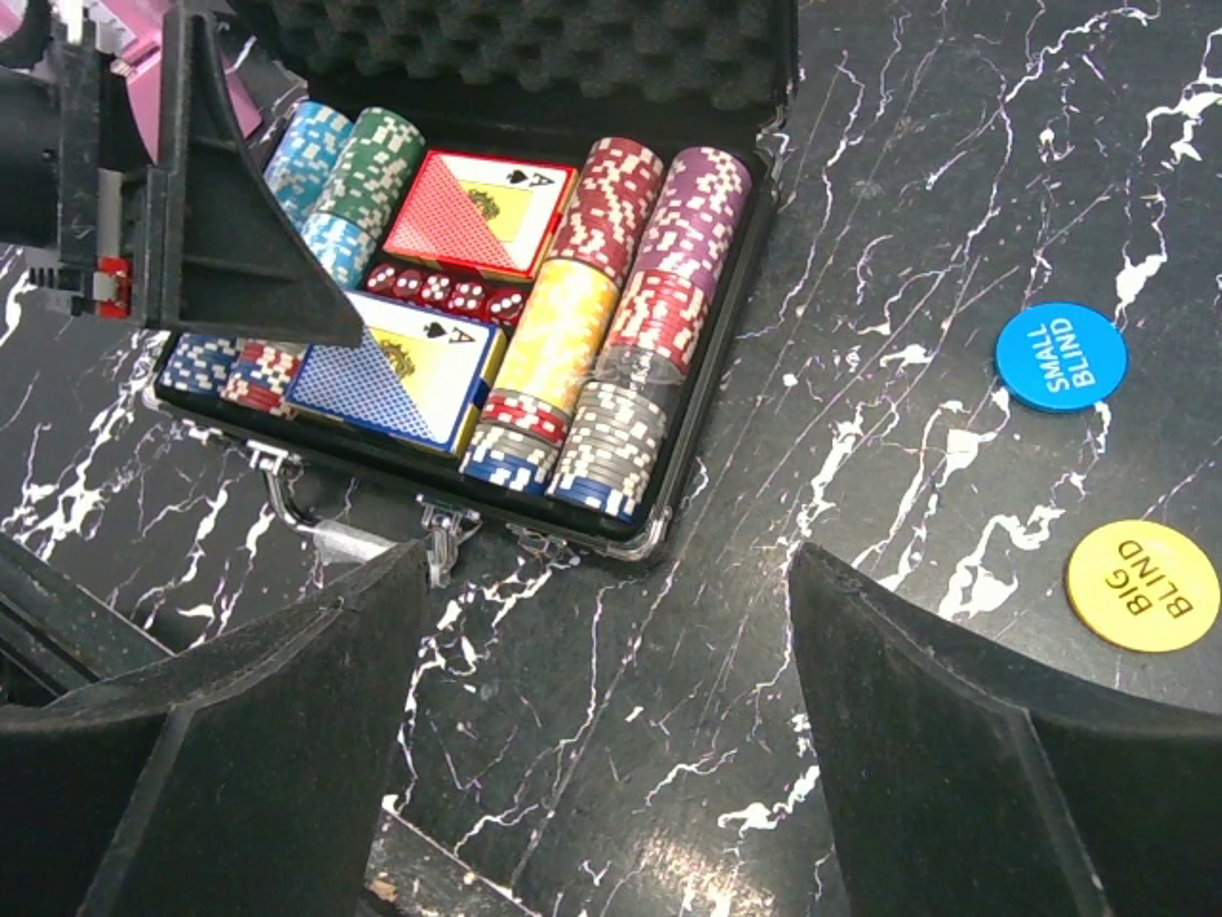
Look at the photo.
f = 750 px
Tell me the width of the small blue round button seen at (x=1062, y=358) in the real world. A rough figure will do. 5 centimetres
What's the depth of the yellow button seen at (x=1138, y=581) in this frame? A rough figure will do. 28 centimetres
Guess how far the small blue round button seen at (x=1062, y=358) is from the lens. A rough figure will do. 32 centimetres
